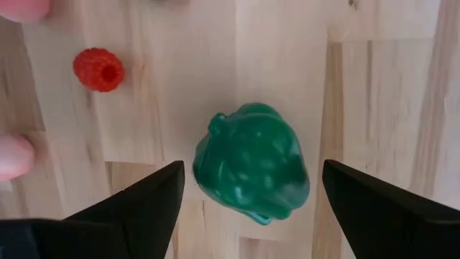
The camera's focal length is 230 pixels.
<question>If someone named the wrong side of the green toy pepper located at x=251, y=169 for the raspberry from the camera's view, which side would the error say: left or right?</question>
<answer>right</answer>
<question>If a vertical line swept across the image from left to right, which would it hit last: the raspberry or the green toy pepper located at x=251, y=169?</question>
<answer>the green toy pepper</answer>
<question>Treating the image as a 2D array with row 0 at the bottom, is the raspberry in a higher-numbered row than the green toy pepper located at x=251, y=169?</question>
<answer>yes</answer>
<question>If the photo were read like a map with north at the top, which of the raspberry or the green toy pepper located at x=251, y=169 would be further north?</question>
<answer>the raspberry</answer>
